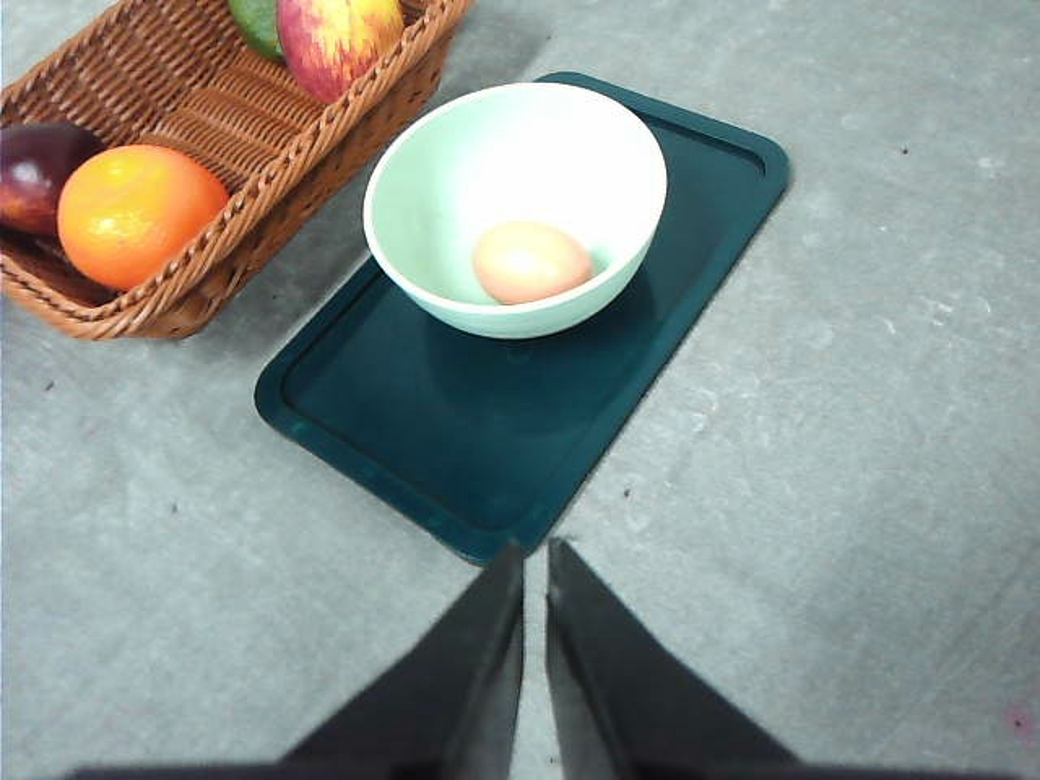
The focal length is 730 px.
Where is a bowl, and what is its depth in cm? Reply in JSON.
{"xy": [558, 155], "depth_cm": 36.4}
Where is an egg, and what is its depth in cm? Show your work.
Position in the image: (525, 260)
Opposite edges: (475, 272), (580, 245)
Size in pixels = √((580 - 475)² + (272 - 245)²) = 108 px
True size ≈ 5.0 cm
Distance from the camera = focal length · true size / size in pixels = 730 · 5.0 / 108 = 33.8 cm
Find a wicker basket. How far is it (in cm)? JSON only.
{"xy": [164, 72], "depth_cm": 44.5}
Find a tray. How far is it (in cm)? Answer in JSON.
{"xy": [475, 431], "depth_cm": 33.4}
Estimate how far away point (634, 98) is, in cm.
42.1
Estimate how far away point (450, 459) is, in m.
0.329
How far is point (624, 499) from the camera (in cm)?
31.4
